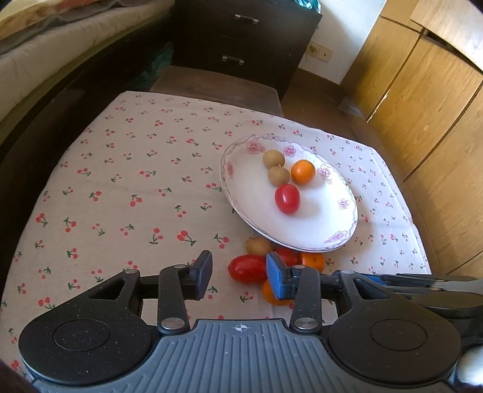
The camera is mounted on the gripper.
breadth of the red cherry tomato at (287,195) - 1.1 inches
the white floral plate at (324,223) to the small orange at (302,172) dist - 2.8 inches
